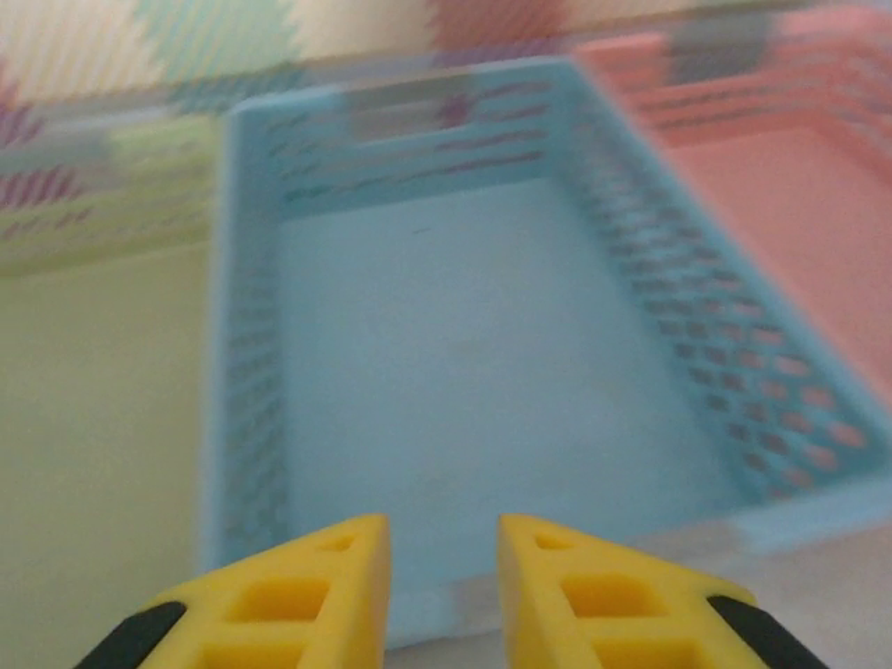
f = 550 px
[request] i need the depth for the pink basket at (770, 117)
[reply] Roughly 39.7 centimeters
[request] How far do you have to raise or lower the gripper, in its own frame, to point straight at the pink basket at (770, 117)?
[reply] Up 4.2 centimeters
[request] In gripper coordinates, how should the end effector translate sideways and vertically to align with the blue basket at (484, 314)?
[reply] Right 2.6 centimeters and down 5.1 centimeters
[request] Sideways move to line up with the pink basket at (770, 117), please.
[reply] Right 24.4 centimeters
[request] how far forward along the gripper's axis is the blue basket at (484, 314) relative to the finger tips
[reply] Roughly 21.3 centimeters
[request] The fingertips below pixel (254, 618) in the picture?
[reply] No
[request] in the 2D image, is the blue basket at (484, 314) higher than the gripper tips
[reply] Yes
